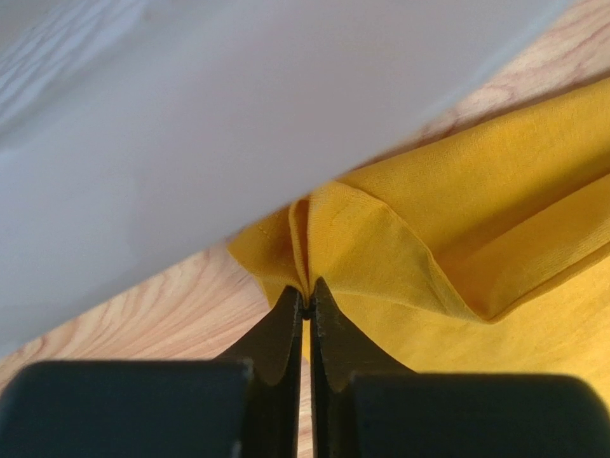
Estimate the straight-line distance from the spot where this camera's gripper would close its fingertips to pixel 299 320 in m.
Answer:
0.046

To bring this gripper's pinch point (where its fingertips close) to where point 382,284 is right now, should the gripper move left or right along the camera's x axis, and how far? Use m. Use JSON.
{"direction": "right", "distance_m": 0.029}

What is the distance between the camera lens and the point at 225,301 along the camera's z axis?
17.2 cm

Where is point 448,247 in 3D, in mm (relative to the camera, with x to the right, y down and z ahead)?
(55, 7, 159)

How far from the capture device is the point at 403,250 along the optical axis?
0.156 metres

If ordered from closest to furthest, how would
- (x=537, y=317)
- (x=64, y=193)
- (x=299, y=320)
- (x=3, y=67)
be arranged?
1. (x=299, y=320)
2. (x=3, y=67)
3. (x=64, y=193)
4. (x=537, y=317)

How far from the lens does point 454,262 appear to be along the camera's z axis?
0.161 meters

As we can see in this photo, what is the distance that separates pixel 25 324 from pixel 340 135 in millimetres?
155

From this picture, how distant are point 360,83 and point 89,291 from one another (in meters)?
0.133

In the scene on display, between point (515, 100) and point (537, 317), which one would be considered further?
point (537, 317)

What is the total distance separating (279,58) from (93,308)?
0.417 feet

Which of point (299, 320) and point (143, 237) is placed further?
point (143, 237)

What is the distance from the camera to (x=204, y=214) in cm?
15.0

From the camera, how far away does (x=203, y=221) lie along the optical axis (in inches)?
5.97

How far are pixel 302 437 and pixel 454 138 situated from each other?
0.349 ft

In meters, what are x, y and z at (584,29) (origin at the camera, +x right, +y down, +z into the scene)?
(0.083, -0.059, 0.121)

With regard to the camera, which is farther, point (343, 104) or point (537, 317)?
point (537, 317)

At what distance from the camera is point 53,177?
0.464 ft

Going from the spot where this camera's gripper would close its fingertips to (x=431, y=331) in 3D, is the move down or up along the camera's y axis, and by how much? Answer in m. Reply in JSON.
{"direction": "down", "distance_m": 0.025}

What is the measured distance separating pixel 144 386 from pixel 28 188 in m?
0.141

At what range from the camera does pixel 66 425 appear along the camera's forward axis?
0.100ft

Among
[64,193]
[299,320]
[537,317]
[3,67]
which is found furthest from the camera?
[537,317]

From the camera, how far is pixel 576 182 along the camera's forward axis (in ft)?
0.474

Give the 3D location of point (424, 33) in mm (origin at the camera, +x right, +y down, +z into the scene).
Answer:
(35, -57, 121)

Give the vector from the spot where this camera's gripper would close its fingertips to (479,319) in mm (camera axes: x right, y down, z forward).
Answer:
(70, 16, 17)

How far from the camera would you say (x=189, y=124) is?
13.3 cm

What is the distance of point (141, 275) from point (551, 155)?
0.157 meters
